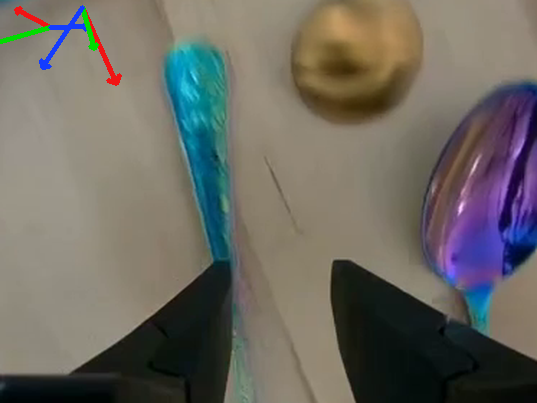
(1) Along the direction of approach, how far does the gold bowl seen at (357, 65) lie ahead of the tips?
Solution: Close to 4.8cm.
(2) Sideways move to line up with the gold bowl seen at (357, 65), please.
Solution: About 2.2cm to the right.
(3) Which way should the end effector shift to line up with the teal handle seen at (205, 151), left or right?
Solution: Confirmed: left.
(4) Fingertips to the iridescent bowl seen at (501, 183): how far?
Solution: approx 6.6cm
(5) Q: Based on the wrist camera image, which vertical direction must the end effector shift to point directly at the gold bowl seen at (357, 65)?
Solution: Shift up.
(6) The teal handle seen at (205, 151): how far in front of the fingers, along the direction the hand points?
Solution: Roughly 4.2cm ahead of the tips.
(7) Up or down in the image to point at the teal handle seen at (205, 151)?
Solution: The answer is up.
